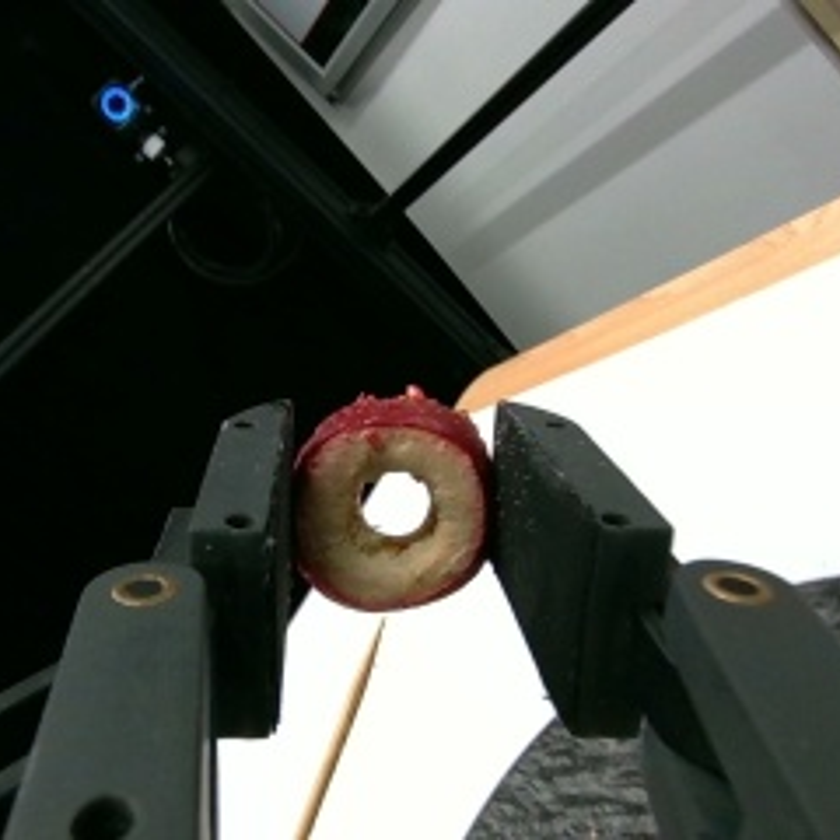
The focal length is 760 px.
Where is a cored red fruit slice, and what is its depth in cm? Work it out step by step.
Pixel: (376, 568)
Endpoints: (392, 400), (392, 607)
Apparent span = 607 − 400 = 207 px
Physical span ≈ 2.9 cm
Depth = focal length × physical span ÷ apparent span = 760 × 2.9 ÷ 207 = 10.6 cm
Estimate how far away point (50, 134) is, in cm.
135.1
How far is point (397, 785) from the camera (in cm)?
31.3
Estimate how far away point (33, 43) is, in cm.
136.9
